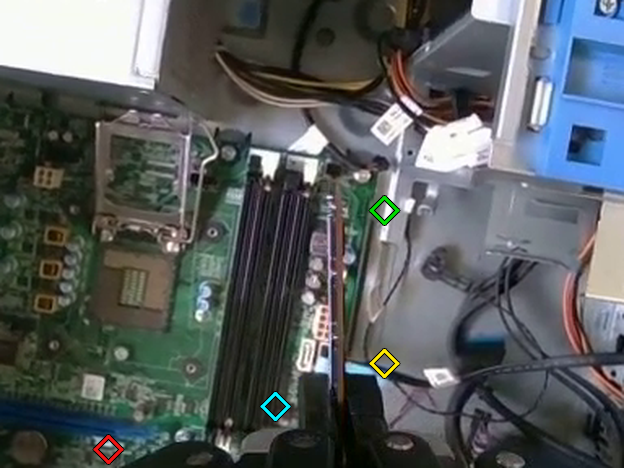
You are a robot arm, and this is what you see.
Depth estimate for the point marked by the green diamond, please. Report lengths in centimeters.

35

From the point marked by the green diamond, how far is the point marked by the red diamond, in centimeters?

20

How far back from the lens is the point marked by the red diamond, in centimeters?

35

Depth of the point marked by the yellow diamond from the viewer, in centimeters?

37

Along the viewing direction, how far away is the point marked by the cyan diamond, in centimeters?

35

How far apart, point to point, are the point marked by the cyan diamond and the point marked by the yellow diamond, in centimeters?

7

